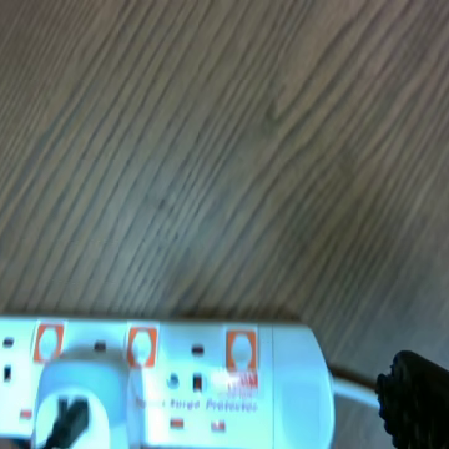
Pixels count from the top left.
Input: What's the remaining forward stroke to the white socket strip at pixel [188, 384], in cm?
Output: 8.6 centimeters
